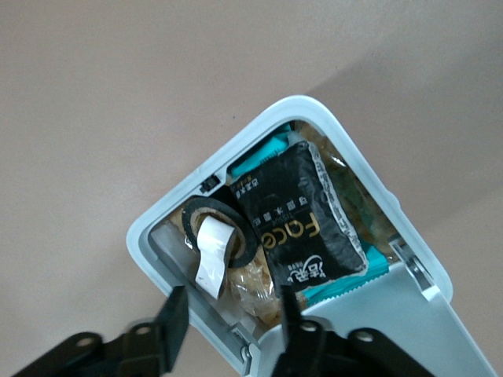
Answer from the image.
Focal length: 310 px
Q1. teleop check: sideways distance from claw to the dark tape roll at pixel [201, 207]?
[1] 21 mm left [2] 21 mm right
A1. [1] 21 mm left

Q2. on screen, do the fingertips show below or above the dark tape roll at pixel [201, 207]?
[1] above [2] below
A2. [2] below

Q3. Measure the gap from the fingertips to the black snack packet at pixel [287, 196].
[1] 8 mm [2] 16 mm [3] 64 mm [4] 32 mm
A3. [3] 64 mm

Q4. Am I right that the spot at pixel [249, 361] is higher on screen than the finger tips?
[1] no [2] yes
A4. [1] no

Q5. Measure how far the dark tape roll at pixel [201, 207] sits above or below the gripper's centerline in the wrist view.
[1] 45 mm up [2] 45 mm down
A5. [1] 45 mm up

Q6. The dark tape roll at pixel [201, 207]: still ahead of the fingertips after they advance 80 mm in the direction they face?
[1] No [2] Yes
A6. [1] No

